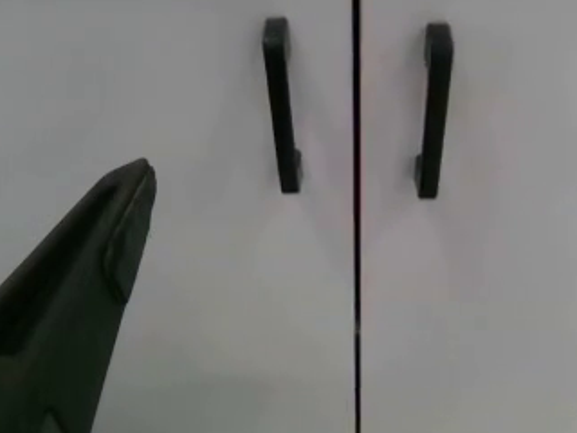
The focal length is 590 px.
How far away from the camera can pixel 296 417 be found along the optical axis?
1.854 ft

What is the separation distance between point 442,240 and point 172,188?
182 millimetres

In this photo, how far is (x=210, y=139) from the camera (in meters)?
0.358

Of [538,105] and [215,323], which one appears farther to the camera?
[215,323]

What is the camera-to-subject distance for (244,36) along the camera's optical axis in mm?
309

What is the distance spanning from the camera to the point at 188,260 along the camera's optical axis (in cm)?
43.4

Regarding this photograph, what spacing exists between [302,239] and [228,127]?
10.1 centimetres

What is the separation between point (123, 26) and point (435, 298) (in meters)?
0.280

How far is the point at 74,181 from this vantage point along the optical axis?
390 millimetres

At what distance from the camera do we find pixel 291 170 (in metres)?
0.341

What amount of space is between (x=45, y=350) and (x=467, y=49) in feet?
0.881

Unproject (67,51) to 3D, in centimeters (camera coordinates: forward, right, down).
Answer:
(32.5, -11.9, -9.0)

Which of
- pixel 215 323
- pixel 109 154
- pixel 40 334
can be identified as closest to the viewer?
pixel 40 334

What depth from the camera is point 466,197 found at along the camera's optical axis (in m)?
0.362

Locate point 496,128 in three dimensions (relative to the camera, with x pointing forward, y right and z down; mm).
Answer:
(325, 120, -50)

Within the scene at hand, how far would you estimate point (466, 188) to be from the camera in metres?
0.356

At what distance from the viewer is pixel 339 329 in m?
0.472

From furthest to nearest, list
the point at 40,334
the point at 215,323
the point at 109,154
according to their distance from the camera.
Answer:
the point at 215,323
the point at 109,154
the point at 40,334

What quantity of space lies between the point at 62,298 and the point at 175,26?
248mm

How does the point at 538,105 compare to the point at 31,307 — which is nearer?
the point at 31,307

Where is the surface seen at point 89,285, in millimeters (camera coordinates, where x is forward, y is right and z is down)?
(94, -31, 11)

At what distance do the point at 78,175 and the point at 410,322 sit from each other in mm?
261

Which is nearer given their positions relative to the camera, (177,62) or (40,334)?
(40,334)
